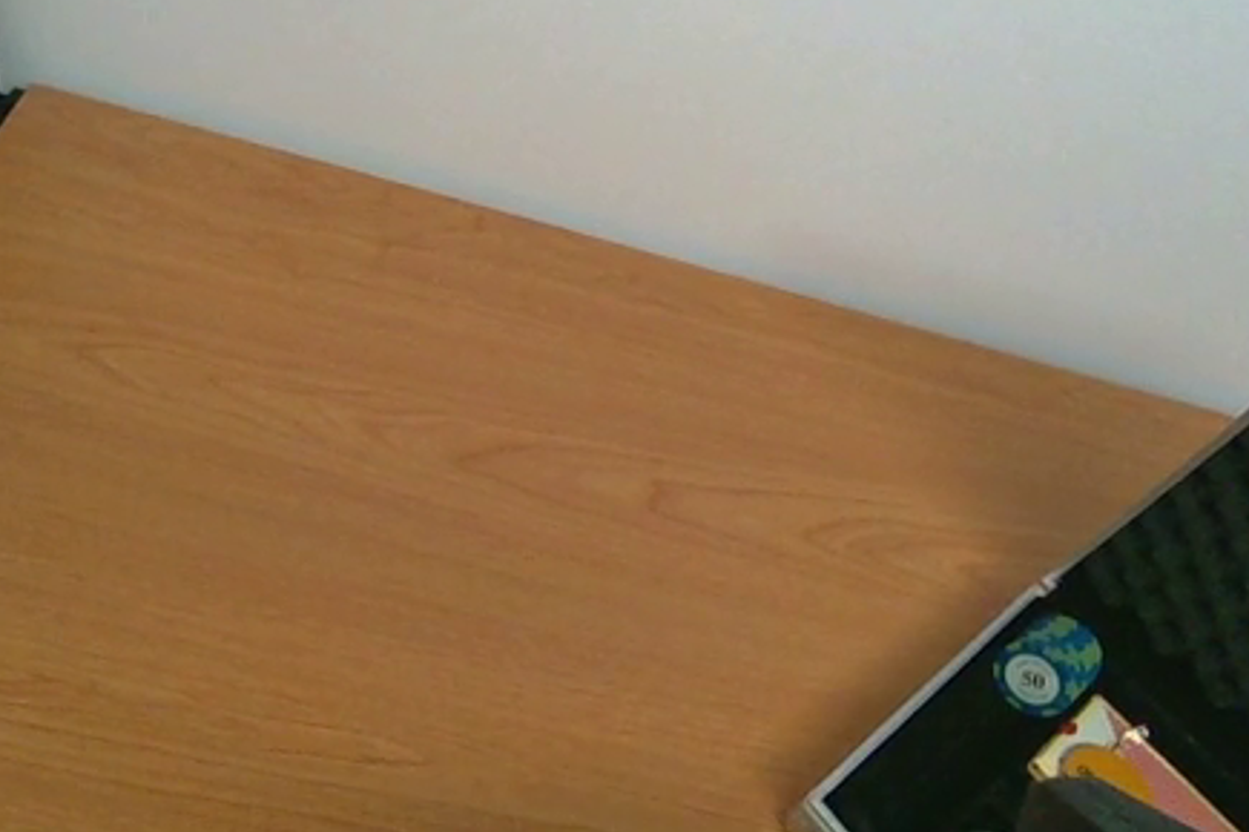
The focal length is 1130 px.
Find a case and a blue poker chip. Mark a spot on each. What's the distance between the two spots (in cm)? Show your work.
Case: pixel (1241, 615), depth: about 51.1 cm
Blue poker chip: pixel (1046, 667), depth: about 56.5 cm
Gap in the image plane: about 7.2 cm
Depth gap = 56.5 - 51.1 = 5.4 cm
Straight-line distance = sqrt(gap in the image plane^2 + depth gap^2) = sqrt(7.2^2 + 5.4^2) = 9.0 cm
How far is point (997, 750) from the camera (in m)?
0.543
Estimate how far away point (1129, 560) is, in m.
0.548
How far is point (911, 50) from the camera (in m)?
0.617
